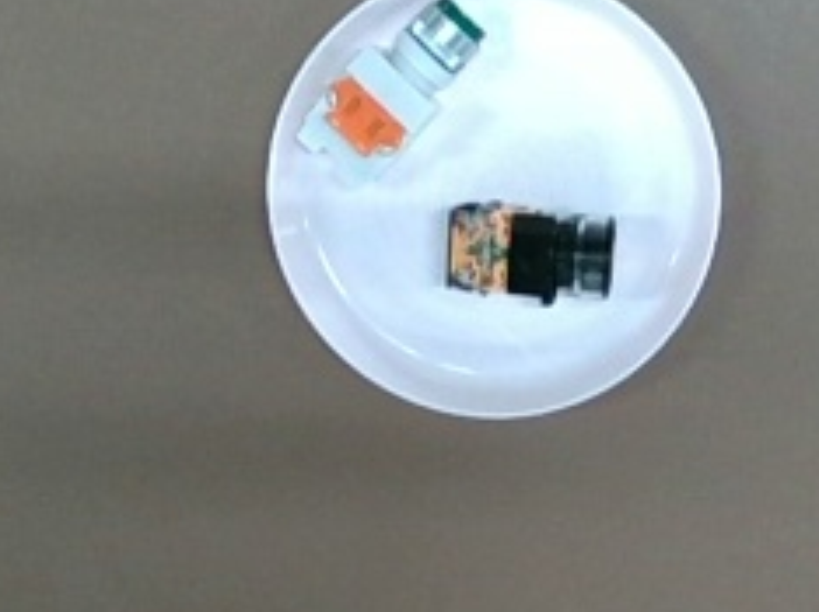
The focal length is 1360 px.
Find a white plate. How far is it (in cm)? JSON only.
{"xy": [575, 120], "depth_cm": 55.7}
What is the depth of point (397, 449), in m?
0.592
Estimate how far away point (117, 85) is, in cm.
56.3
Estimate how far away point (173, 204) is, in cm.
57.2
